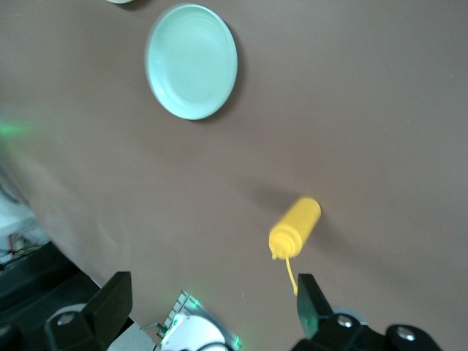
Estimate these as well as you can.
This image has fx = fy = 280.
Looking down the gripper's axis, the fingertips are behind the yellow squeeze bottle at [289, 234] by 0.209 metres.
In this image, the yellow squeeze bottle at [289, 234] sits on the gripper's right.
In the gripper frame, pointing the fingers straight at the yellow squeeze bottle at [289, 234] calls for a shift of 0.085 metres right and 0.042 metres down.
